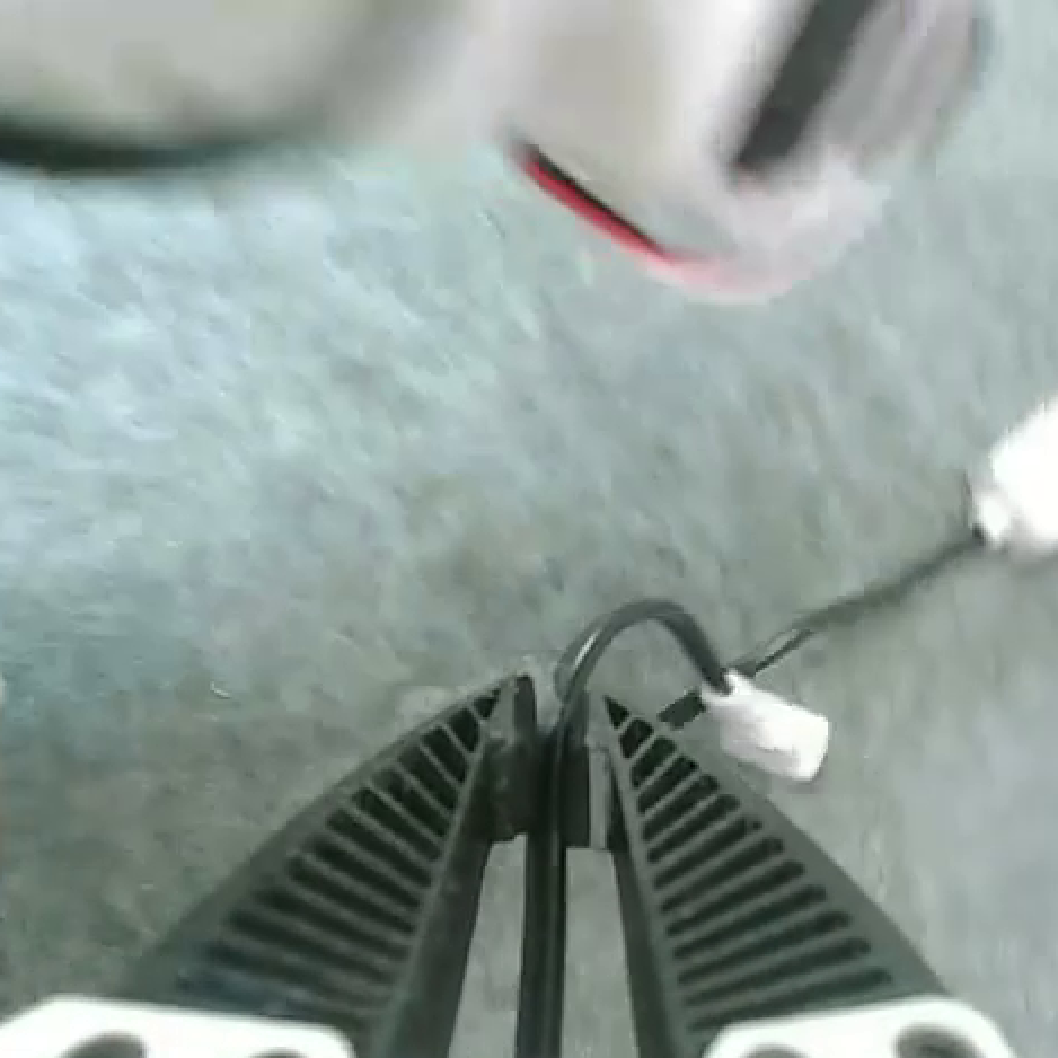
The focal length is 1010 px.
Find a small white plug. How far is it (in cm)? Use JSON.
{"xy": [768, 725], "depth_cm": 24.5}
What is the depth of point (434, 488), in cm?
24.6
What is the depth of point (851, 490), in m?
0.280
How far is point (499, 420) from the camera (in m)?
0.256
